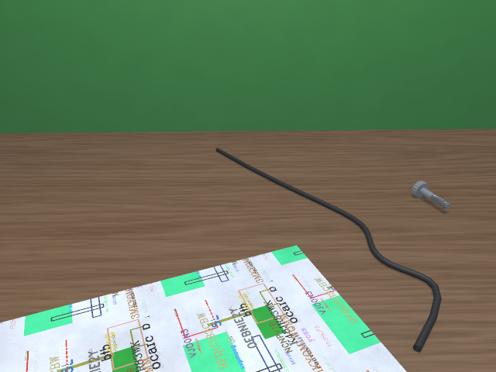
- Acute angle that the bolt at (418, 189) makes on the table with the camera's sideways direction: 69°
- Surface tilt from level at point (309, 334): 0°
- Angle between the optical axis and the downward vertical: 62°
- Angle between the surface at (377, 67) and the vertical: 0°
